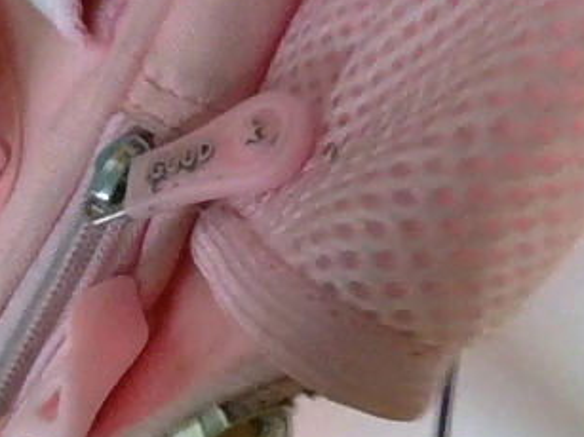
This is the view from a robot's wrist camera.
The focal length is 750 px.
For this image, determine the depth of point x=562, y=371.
The camera is 17 centimeters from point x=562, y=371.
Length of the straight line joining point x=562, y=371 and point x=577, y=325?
Around 1 centimeter, point to point.
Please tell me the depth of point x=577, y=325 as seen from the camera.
It's 16 centimeters away.
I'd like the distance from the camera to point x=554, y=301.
About 17 centimeters.
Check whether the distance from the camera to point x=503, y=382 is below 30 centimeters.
Yes.
